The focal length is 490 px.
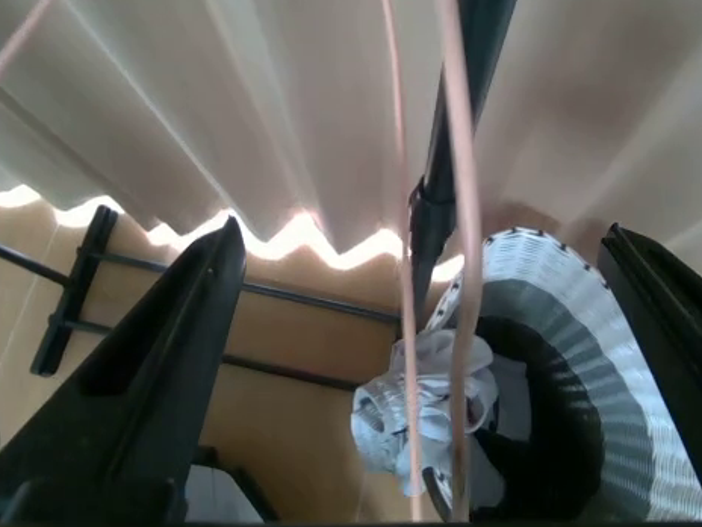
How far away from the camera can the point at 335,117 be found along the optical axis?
0.57 metres

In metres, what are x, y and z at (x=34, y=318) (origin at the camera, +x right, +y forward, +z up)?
(-0.638, 1.038, -0.112)

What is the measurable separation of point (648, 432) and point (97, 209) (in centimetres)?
109.8

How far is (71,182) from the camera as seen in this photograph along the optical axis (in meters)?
0.86

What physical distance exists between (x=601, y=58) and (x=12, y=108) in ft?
2.17

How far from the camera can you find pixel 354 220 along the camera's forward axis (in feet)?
2.90

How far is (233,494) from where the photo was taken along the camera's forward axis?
748 millimetres

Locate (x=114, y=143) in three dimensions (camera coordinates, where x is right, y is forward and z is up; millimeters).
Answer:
(-320, 690, 163)

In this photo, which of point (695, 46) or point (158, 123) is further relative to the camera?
point (158, 123)

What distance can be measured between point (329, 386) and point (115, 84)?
2.116 ft

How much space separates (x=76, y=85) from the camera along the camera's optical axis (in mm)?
563

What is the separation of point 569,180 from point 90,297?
944 millimetres

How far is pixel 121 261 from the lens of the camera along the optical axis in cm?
106.1

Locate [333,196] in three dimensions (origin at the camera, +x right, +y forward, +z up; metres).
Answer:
(-0.026, 0.784, 0.106)

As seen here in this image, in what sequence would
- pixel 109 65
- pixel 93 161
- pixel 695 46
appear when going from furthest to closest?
pixel 93 161
pixel 109 65
pixel 695 46

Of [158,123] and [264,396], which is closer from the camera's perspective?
[158,123]

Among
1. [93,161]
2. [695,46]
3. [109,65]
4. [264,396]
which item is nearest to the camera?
[695,46]

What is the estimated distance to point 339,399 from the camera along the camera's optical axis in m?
0.97

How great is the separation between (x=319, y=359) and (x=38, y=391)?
55.1cm

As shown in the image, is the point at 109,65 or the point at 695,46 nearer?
the point at 695,46

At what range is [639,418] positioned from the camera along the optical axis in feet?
2.17

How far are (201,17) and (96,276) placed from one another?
78.4 centimetres

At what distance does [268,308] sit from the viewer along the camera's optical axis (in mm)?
1022
